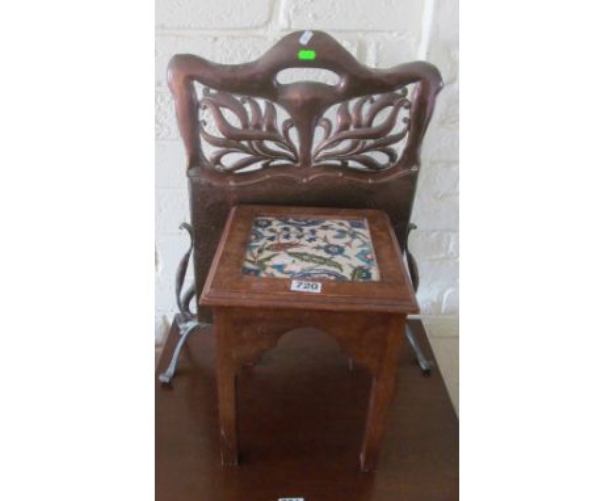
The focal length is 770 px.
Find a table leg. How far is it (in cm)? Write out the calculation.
Location: (381, 396)
Endpoints: (365, 471), (398, 319)
Size in the image = sqrt((398 - 365)^2 + (471 - 319)^2) = 156 px
True size: about 22.3 cm
Distance = focal length * true size / size in the image = 770 * 22.3 / 156 = 110.1 cm
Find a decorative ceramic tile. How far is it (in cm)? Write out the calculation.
Location: (311, 249)
Endpoints: (248, 245), (374, 253)
Size in the image = sqrt((374 - 248)^2 + (253 - 245)^2) = 126 px
True size: about 18.5 cm
Distance = focal length * true size / size in the image = 770 * 18.5 / 126 = 113.1 cm
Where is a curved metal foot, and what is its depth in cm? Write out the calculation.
Location: (184, 310)
Endpoints: (168, 383), (190, 226)
Size in the image = sqrt((190 - 168)^2 + (383 - 226)^2) = 159 px
True size: about 29.7 cm
Distance = focal length * true size / size in the image = 770 * 29.7 / 159 = 143.8 cm
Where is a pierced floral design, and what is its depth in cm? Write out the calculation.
Location: (276, 142)
Endpoints: (200, 131), (407, 134)
Size in the image = sqrt((407 - 200)^2 + (134 - 131)^2) = 207 px
True size: about 33.7 cm
Distance = focal length * true size / size in the image = 770 * 33.7 / 207 = 125.4 cm
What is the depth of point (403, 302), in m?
1.019
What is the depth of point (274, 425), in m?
1.279
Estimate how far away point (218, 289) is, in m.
1.025
